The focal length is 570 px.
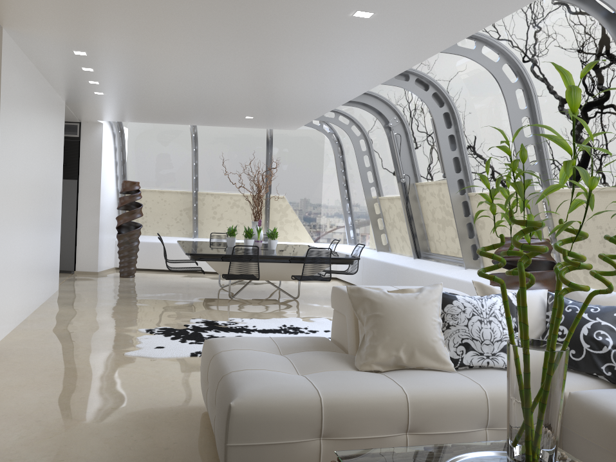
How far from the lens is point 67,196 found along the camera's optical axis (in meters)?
10.9

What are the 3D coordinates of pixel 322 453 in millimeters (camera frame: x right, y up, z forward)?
(72, -1085, 2779)

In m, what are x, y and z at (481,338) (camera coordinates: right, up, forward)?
(1.03, -0.64, 3.39)

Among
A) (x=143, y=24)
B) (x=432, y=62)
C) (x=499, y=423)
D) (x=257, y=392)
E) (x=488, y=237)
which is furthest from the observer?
(x=488, y=237)

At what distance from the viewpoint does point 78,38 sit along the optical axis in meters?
5.36

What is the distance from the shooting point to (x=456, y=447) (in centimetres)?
236

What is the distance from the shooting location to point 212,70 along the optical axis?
6.34m

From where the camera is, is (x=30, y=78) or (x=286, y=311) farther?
(x=286, y=311)

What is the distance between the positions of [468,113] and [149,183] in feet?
24.0

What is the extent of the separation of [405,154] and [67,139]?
642 cm

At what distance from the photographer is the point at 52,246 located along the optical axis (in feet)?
26.8

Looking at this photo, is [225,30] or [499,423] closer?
[499,423]

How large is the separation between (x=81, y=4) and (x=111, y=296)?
16.3ft

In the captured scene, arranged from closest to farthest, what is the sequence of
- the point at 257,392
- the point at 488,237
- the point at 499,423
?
the point at 257,392 → the point at 499,423 → the point at 488,237

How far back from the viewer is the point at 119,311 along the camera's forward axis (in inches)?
288

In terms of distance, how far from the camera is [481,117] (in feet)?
22.7

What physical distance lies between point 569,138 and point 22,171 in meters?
5.67

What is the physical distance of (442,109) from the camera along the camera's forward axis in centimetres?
741

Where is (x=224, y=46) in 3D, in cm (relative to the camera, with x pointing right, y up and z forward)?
(-79, 175, 539)

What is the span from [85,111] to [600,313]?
28.2 feet

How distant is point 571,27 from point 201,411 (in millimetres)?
4403

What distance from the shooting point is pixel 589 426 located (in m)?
2.94
